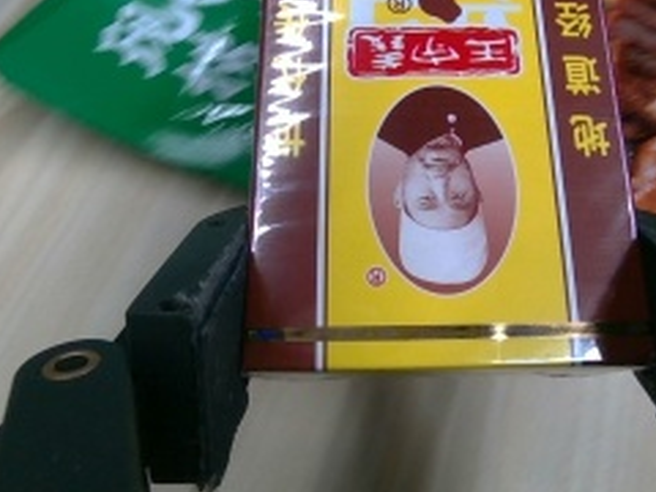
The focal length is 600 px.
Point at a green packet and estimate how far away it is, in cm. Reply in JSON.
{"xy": [129, 53], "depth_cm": 17.7}
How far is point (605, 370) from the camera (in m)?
0.08
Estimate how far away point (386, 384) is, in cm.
15.2
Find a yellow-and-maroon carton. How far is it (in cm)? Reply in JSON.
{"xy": [444, 258], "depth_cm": 8.5}
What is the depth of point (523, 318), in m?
0.08
